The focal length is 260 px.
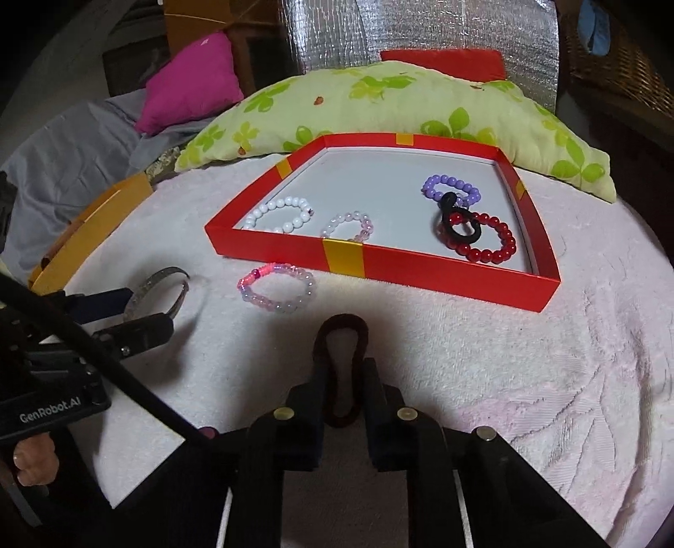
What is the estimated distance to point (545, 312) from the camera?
0.14m

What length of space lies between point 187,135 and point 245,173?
0.46 meters

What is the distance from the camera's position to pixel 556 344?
121 millimetres

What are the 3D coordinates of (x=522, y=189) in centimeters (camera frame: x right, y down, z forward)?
(17.6, -10.4, 19.0)

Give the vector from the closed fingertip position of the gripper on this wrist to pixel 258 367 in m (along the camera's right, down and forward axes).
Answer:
(-0.049, 0.004, 0.011)

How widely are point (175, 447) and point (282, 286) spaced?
132 millimetres

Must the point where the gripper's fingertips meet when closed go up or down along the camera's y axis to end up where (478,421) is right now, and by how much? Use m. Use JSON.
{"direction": "down", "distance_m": 0.025}

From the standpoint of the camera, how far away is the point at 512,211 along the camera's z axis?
20.7 cm

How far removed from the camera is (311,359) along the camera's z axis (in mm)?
140

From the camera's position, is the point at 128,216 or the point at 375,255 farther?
the point at 128,216

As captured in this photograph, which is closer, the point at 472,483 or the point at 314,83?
the point at 472,483

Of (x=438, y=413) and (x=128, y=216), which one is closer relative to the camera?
(x=438, y=413)

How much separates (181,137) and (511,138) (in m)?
0.81

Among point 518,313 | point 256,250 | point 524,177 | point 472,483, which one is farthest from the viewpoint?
point 524,177

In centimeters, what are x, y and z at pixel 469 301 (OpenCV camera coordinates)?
(8.2, 0.3, 15.1)

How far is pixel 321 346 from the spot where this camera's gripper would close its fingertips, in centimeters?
1.9

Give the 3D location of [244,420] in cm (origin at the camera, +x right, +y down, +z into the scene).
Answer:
(-5.2, 6.6, 12.0)

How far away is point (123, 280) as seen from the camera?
0.728 ft

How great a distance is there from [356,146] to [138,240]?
354 mm

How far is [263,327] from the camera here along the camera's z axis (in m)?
0.16

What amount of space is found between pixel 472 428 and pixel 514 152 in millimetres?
388

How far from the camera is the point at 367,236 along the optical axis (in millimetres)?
195

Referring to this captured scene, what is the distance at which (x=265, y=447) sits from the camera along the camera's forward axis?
6.3cm

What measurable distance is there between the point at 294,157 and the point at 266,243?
0.609 ft

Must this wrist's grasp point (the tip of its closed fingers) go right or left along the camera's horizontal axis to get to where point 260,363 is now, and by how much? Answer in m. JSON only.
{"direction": "left", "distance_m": 0.048}

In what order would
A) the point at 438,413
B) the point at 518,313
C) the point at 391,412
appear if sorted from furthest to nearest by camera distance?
1. the point at 518,313
2. the point at 438,413
3. the point at 391,412

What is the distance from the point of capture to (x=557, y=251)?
175 mm
